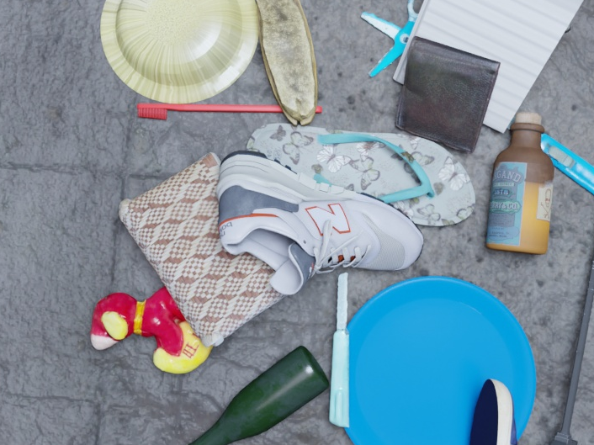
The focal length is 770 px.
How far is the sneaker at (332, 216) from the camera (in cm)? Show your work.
Edges: (219, 173), (421, 251)
Physical span across the view ~ 22.6 cm
Span in the image = sqrt((421 - 219)**2 + (251 - 173)**2) = 217 px
Depth = focal length * physical span / span in the image = 770 * 22.6 / 217 = 80.2 cm
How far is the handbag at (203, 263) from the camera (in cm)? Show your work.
Edges: (165, 181), (243, 325)
Physical span across the view ~ 17.8 cm
Span in the image = sqrt((243 - 165)**2 + (325 - 181)**2) = 164 px
Depth = focal length * physical span / span in the image = 770 * 17.8 / 164 = 83.6 cm
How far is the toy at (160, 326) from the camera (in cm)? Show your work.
Edges: (93, 310), (211, 350)
Physical span across the view ~ 13.6 cm
Span in the image = sqrt((211 - 93)**2 + (350 - 310)**2) = 125 px
Depth = focal length * physical span / span in the image = 770 * 13.6 / 125 = 83.8 cm
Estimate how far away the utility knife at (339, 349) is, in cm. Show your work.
Edges: (338, 275), (338, 427)
Physical span across the view ~ 16.5 cm
Span in the image = 427 - 275 = 152 px
Depth = focal length * physical span / span in the image = 770 * 16.5 / 152 = 83.6 cm
